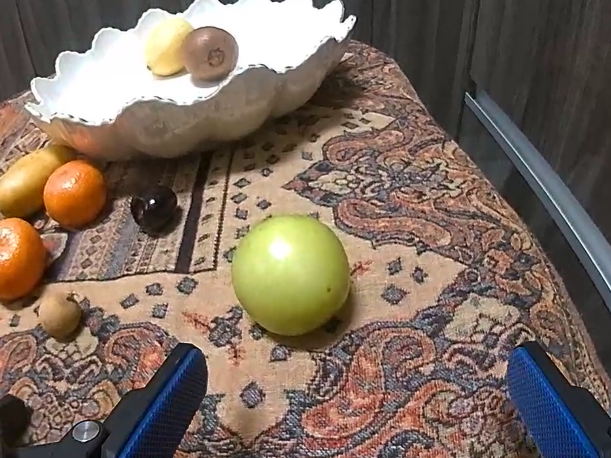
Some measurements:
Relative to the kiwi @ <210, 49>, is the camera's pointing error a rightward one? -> yes
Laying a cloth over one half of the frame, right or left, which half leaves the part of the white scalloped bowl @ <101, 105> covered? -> left
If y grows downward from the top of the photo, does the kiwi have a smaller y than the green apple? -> yes
